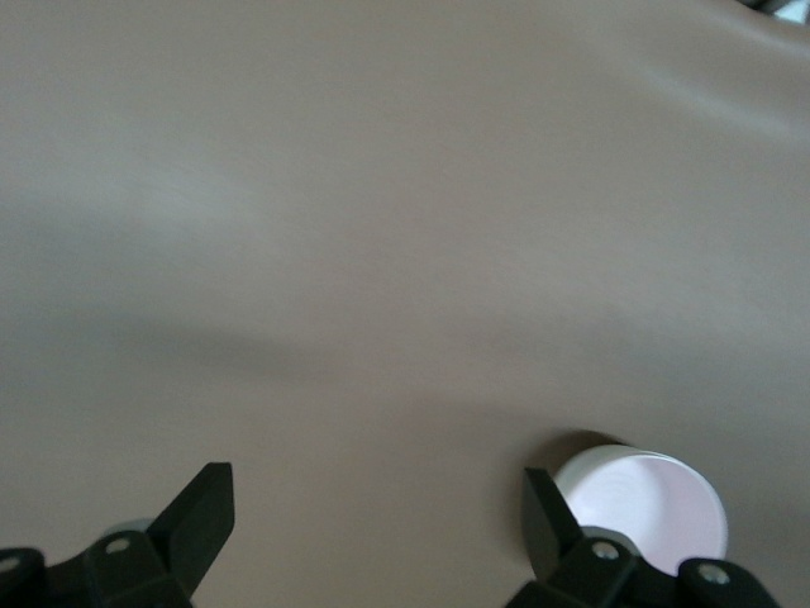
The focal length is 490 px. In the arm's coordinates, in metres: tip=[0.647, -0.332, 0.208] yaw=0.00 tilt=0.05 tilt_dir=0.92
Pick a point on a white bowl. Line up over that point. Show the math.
White bowl: pixel (575, 465)
Spot straight below the gripper: (387, 380)
Error right in the picture ≈ 0.136 m
Error up in the picture ≈ -0.064 m
Picture right, in the arm's axes = (cos(yaw), sin(yaw)) = (cos(0.00), sin(0.00)) = (1.000, 0.000)
Picture up, in the arm's axes = (-sin(yaw), cos(yaw)) = (0.000, 1.000)
Move = error right · picture right + error up · picture up = 0.136 · (1.000, 0.000) + (-0.064) · (0.000, 1.000) = (0.136, -0.064) m
New position = tip + move = (0.647, -0.332) + (0.136, -0.064) = (0.783, -0.396) m
Distance to move = √(0.136² + (-0.064)²) = 0.150 m
Lined up to begin with (within 0.02 m)? 0.150 ≥ 0.02, so no
